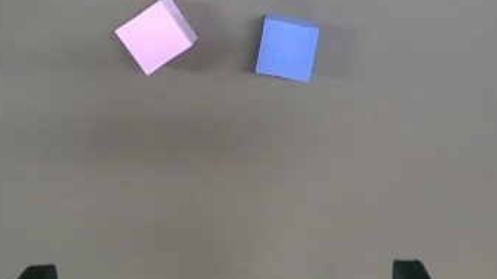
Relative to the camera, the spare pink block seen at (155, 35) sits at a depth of 60.8 cm.
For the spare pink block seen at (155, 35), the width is 7.0 cm.
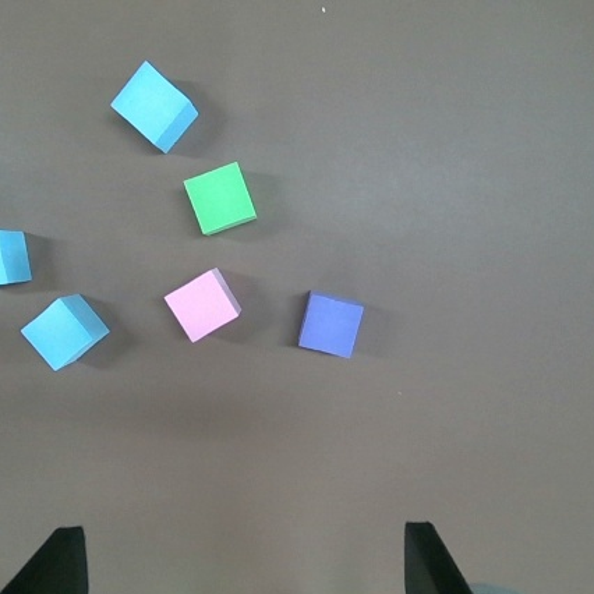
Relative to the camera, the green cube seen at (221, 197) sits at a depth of 57.8 cm.
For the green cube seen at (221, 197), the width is 6.3 cm.
